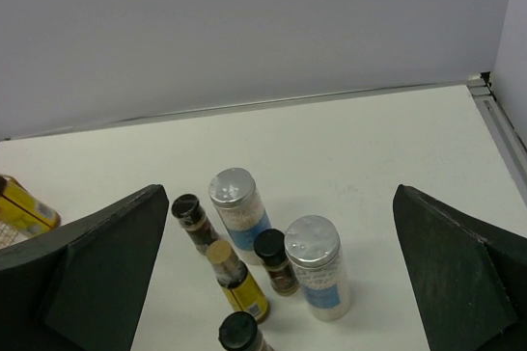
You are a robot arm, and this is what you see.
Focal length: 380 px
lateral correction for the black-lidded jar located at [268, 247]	Left.
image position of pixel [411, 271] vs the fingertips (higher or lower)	Lower.
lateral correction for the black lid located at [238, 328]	Left.
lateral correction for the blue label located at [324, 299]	Right.
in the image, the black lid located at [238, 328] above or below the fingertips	Below.
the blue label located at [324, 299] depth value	43 cm.
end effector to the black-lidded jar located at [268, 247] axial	12 cm.
